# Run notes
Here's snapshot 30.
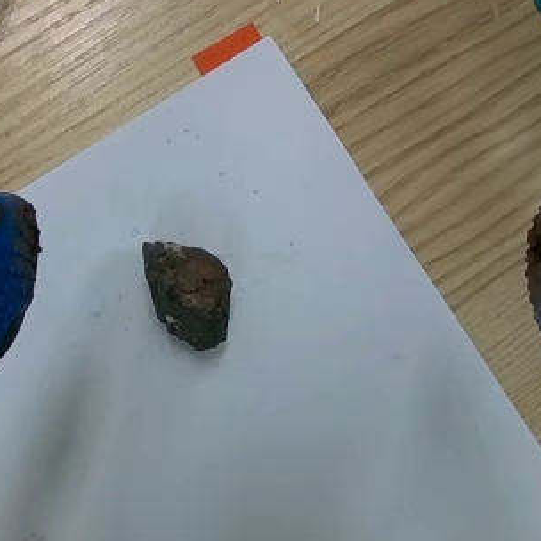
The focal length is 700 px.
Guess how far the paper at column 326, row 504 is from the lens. 17.8 cm
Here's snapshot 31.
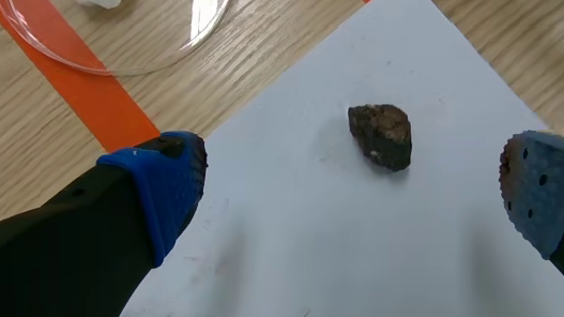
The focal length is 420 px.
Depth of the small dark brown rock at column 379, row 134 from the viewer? 14.5 cm
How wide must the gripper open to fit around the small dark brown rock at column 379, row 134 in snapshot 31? 2.1 cm
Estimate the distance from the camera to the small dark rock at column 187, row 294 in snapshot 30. 15.8 cm
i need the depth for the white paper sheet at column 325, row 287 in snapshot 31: 15.7 cm
